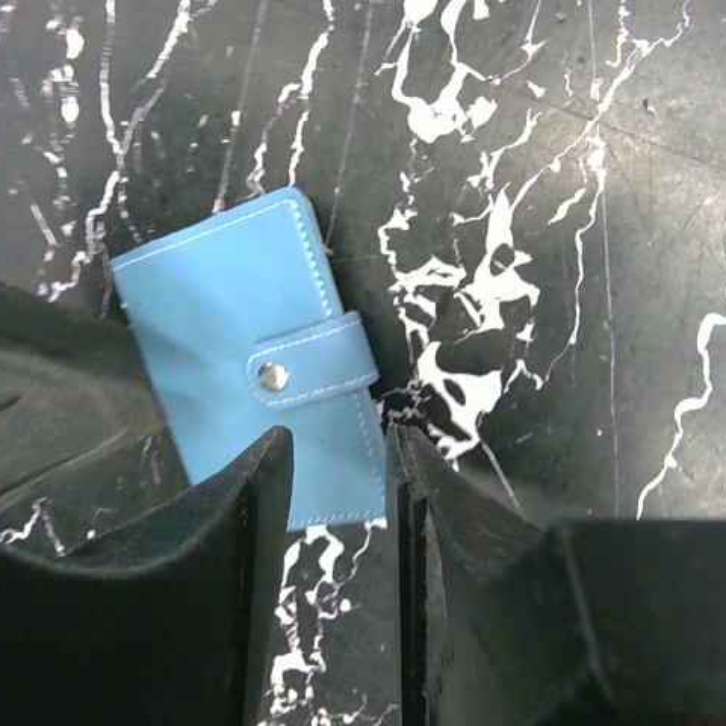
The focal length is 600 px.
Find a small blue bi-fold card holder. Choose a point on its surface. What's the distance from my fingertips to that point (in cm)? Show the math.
Where the fingertips would meet: at (337, 435), depth ≈ 14.9 cm
Small blue bi-fold card holder: at (250, 341), depth ≈ 18.4 cm
Forward = object depth − fingertip depth = 18.4 − 14.9 = 3.5 cm
Right of the fingertips ≈ -2.9 cm
Down from the fingertips ≈ -2.5 cm
Distance = √(forward² + right² + down²) = √(3.5² + (-2.9)² + (-2.5)²) = 5.2 cm
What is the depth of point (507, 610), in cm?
4.9
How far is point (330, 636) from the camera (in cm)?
22.6
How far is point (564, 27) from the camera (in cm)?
15.4
